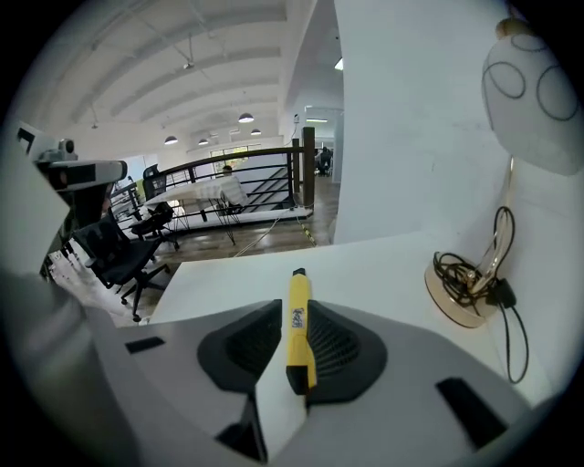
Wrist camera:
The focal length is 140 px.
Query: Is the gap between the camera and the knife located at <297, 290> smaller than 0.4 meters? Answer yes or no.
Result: Yes
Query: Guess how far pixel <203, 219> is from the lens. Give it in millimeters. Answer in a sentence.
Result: The camera is separated from pixel <203, 219> by 1993 millimeters.
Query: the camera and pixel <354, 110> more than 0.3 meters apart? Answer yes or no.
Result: Yes
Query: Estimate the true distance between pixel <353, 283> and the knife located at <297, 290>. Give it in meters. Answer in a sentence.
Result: The direct distance between pixel <353, 283> and the knife located at <297, 290> works out to 0.093 meters.
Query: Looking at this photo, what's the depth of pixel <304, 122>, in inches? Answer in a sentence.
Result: Pixel <304, 122> is at a depth of 136.2 inches.
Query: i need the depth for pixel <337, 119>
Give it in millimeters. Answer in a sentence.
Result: Along the camera's viewing axis, pixel <337, 119> is 3514 millimeters out.
